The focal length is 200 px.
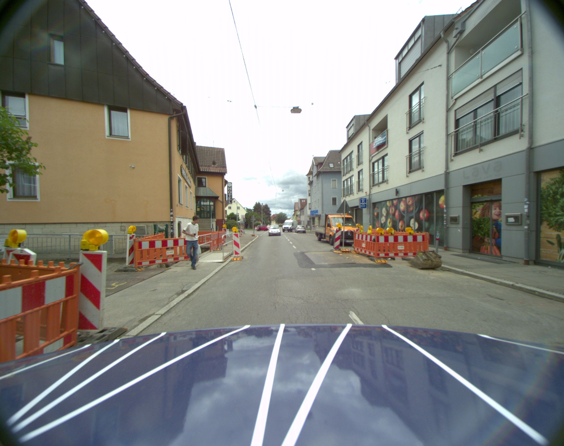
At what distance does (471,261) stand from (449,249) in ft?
5.71

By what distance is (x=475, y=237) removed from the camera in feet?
29.1

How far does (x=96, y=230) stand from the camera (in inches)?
337

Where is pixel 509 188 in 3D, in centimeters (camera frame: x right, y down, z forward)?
(812, -131, 709)

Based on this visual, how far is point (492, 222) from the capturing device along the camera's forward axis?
8120 millimetres

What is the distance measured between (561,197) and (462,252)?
3793 millimetres

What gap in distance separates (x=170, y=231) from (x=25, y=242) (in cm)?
495

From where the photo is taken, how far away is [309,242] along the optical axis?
18.0m

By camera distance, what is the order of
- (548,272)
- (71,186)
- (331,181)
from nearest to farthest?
(548,272) < (71,186) < (331,181)

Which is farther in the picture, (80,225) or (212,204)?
(212,204)

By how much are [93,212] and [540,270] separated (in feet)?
54.5

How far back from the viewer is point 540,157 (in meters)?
6.24

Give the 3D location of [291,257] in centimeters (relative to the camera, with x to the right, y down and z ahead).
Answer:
(41, 160, 995)

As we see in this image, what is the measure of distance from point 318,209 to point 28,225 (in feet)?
113

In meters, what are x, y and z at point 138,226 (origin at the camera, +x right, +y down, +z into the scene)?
(-6.61, 0.07, 9.03)

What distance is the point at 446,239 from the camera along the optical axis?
9786mm

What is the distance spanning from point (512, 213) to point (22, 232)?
60.6 feet

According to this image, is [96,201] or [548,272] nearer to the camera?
[548,272]

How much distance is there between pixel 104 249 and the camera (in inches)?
342

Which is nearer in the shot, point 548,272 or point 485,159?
point 548,272

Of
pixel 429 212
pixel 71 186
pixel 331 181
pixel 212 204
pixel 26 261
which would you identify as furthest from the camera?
pixel 331 181

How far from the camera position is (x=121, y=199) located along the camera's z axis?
878 centimetres

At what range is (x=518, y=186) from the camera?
270 inches
